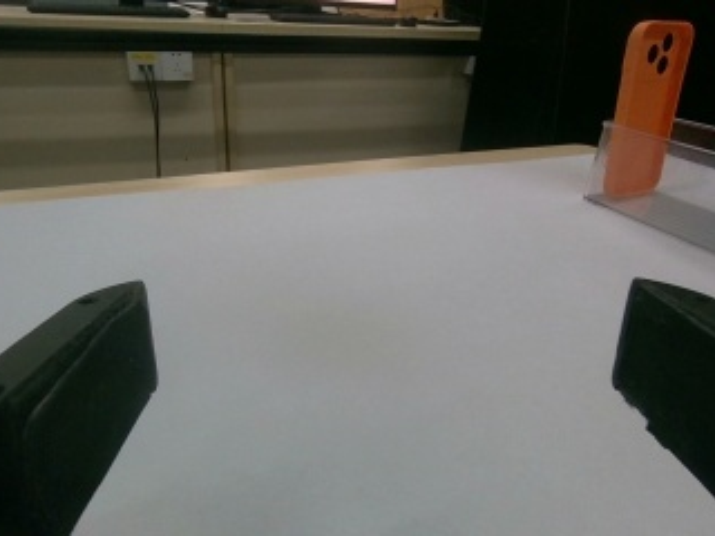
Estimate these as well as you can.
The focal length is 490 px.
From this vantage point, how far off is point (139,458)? 185mm
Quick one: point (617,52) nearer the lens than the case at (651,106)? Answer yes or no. no
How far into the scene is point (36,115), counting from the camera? 1228mm
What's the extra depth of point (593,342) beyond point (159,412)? 68mm
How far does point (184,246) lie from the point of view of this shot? 336mm
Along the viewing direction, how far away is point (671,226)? 420mm
